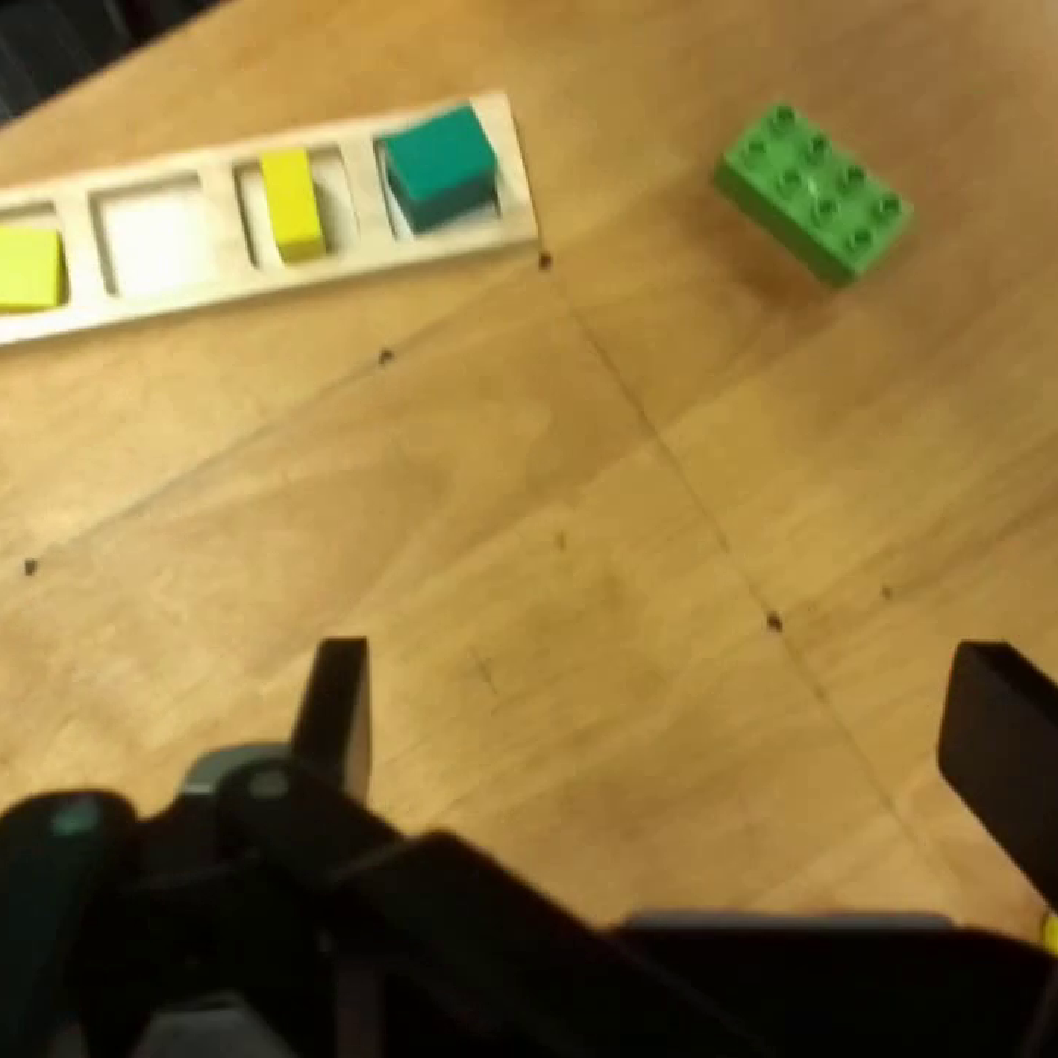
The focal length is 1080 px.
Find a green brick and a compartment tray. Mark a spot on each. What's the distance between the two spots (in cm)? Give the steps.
Green brick: pixel (814, 191), depth ≈ 37.6 cm
Compartment tray: pixel (77, 249), depth ≈ 37.2 cm
Difference in the image plane ≈ 25.6 cm
Depth difference = 37.6 − 37.2 = 0.4 cm
Distance = √(difference in the image plane² + depth difference²) = √(25.6² + 0.4²) = 25.6 cm
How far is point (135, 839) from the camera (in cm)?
10.7
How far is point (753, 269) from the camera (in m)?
0.391
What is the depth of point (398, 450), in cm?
38.1
